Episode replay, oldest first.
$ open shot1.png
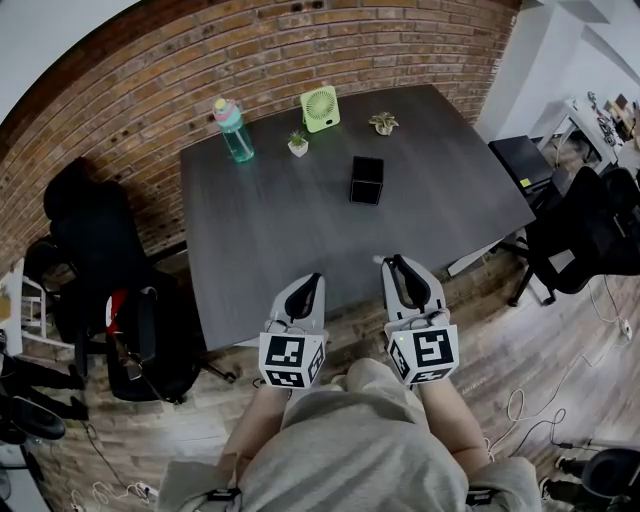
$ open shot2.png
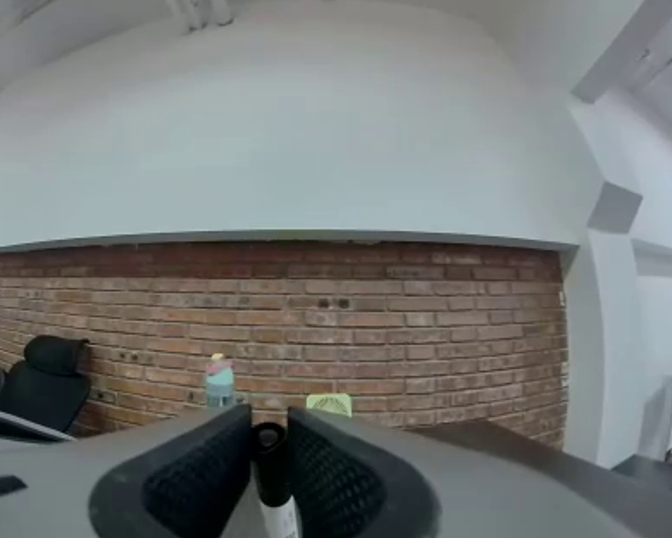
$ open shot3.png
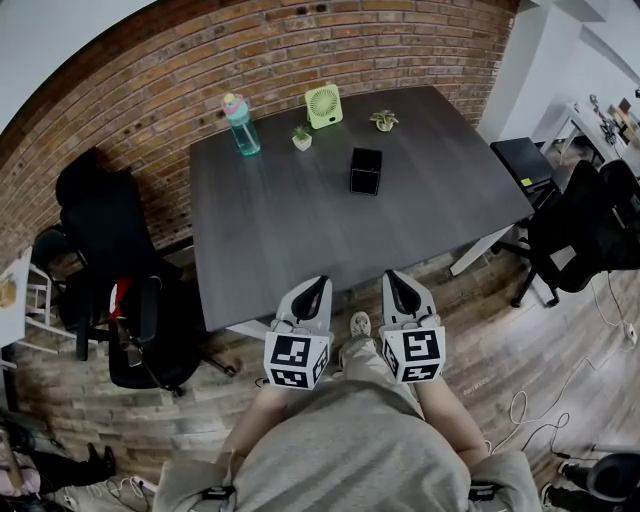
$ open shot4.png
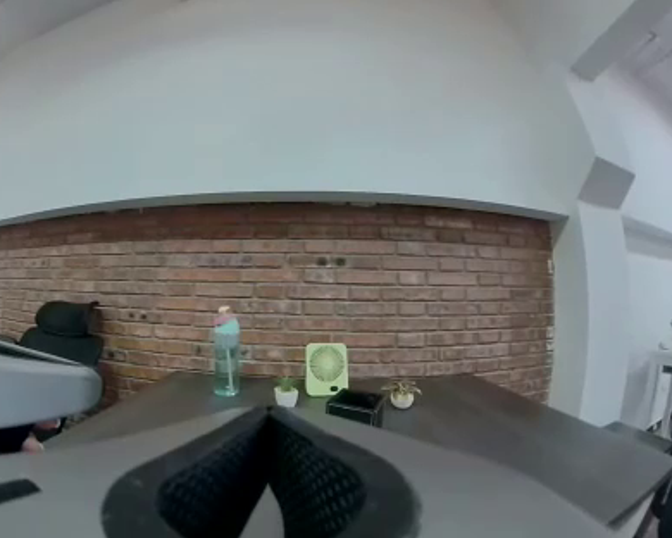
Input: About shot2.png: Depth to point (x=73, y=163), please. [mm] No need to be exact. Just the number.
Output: 802
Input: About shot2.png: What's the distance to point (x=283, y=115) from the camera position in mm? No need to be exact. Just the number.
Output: 967
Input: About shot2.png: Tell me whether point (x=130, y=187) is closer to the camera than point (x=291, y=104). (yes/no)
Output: Yes.
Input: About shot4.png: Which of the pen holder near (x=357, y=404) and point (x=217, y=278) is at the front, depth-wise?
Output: pen holder near (x=357, y=404)
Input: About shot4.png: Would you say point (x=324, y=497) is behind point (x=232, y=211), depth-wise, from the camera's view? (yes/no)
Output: No.
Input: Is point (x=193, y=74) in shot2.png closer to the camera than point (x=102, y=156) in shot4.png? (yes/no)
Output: No.
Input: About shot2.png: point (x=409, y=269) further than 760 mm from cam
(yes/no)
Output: Yes.
